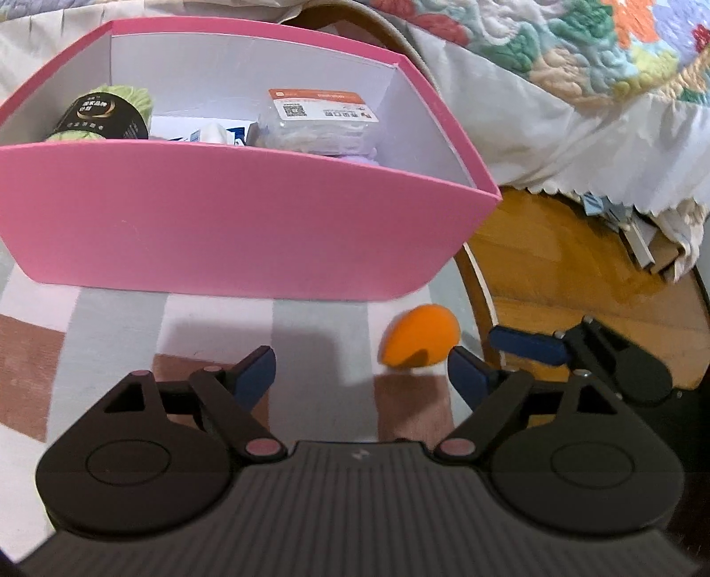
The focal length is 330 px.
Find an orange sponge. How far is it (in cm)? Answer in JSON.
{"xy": [422, 337], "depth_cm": 19.2}
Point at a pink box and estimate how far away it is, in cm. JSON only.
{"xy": [136, 215], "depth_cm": 12.2}
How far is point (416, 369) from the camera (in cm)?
21.2
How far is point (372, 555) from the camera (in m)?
0.035
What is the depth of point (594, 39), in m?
0.195
